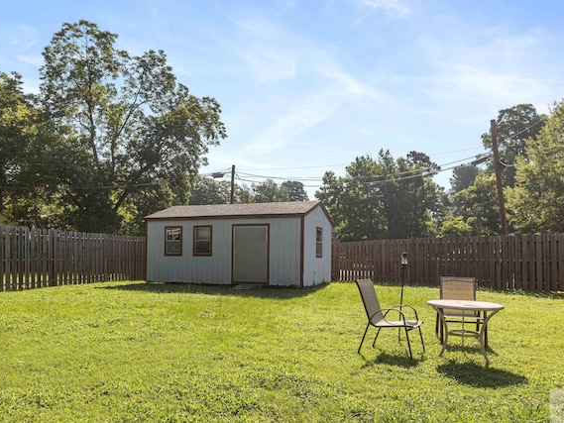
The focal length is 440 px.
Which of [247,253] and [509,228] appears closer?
[247,253]

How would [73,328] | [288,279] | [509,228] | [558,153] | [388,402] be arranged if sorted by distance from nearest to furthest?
[388,402] → [73,328] → [288,279] → [558,153] → [509,228]

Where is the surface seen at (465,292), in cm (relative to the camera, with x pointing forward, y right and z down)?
(648, 268, 119)

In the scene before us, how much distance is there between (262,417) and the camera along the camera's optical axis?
3462mm

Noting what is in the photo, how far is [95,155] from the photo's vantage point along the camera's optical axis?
2751cm

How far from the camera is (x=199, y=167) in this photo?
29426mm

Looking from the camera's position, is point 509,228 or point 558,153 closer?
point 558,153

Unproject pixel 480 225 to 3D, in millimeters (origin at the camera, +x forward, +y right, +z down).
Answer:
(34955, 15619, 1093)

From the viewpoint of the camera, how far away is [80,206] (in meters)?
25.7

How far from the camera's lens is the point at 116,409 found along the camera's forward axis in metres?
3.57

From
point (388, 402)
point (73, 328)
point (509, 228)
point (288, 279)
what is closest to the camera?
point (388, 402)

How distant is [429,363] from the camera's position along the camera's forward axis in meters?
5.12

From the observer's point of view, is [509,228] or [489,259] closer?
[489,259]

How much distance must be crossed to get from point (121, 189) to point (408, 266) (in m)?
18.6

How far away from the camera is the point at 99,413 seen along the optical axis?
11.4 feet

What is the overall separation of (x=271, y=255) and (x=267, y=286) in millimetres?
1030

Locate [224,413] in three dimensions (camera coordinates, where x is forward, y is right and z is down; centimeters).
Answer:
(354, -47, 164)

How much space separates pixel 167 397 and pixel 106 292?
329 inches

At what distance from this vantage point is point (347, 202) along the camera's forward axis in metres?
37.2

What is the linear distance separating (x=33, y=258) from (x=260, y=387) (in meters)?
11.0

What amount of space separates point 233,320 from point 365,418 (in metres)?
4.47

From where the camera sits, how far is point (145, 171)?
1095 inches

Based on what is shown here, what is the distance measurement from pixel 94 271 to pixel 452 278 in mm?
12499
